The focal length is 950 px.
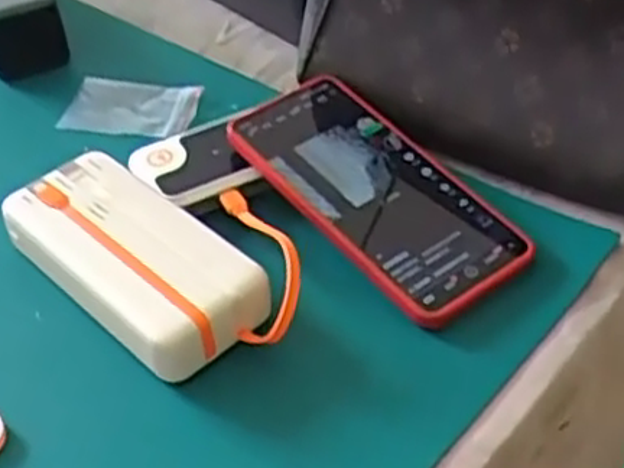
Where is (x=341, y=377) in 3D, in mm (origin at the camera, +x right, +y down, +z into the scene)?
(13, 66, 439)

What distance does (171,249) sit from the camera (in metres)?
0.453

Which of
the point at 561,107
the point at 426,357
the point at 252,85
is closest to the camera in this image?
the point at 426,357

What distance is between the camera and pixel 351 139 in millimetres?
520

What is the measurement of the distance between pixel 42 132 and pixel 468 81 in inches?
10.23

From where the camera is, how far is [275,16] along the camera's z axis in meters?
0.636

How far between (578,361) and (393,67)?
0.191m

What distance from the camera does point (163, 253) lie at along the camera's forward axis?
0.450 metres

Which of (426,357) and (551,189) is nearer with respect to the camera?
(426,357)

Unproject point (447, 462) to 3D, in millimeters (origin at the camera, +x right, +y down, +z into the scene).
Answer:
(56, 96, 404)

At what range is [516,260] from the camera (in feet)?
1.553

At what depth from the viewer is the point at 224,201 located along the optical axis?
50.6 cm

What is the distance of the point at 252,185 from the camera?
0.509 meters

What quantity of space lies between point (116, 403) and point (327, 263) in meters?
0.124

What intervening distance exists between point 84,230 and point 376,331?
5.93 inches

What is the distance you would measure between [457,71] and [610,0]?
0.291 ft

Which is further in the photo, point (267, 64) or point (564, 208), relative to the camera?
point (267, 64)

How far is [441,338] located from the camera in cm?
45.0

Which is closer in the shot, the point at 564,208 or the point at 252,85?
the point at 564,208

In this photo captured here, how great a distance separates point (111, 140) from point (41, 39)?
0.100 metres

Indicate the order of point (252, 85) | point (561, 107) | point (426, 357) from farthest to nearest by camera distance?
point (252, 85), point (561, 107), point (426, 357)

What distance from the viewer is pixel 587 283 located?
47.4 centimetres

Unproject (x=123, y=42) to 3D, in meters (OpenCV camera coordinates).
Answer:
(-0.130, -0.132, 0.649)
